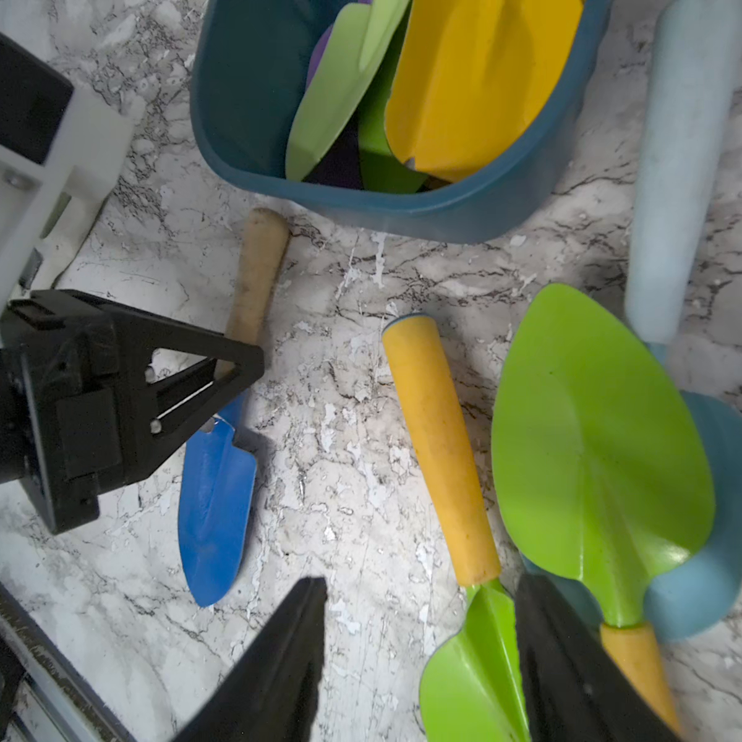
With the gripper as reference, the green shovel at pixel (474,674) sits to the right.
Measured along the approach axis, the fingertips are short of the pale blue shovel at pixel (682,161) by 82 mm.
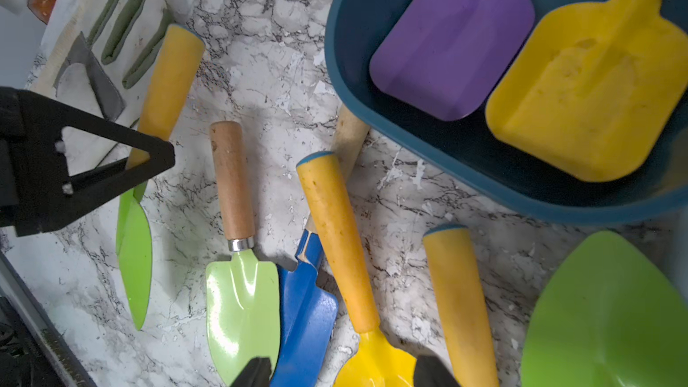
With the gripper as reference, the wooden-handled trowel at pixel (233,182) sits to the left.
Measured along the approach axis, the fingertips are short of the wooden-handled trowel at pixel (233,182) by 137 mm.
